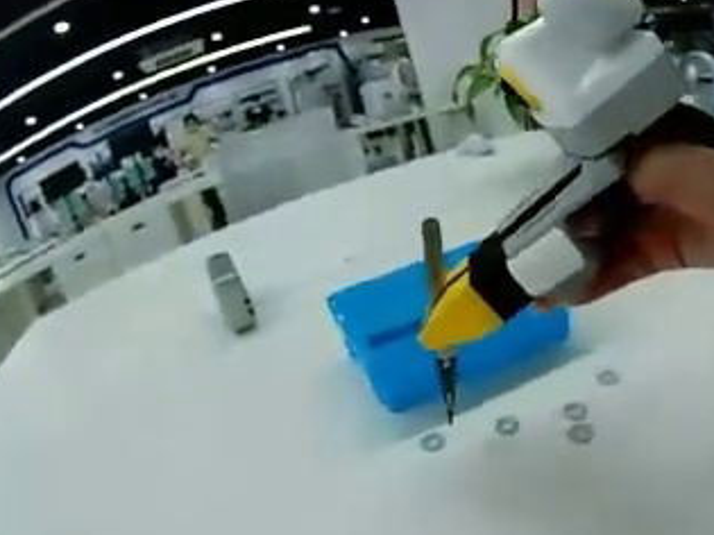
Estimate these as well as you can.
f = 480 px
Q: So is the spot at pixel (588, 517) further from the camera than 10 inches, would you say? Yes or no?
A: No.
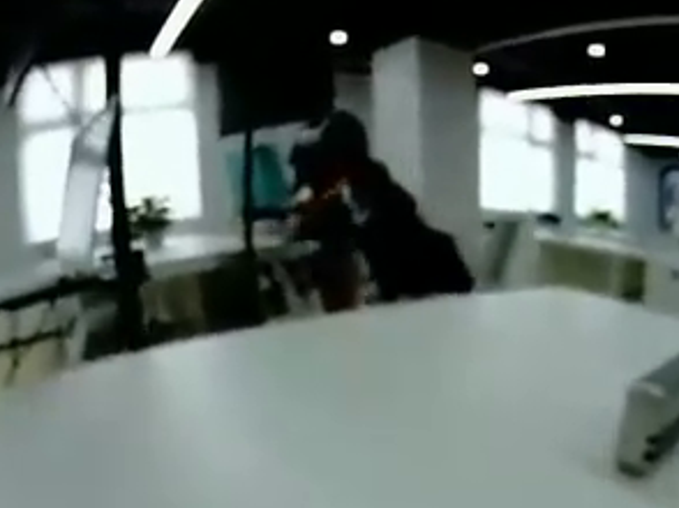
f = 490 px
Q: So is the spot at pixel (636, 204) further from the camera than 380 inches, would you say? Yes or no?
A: No.
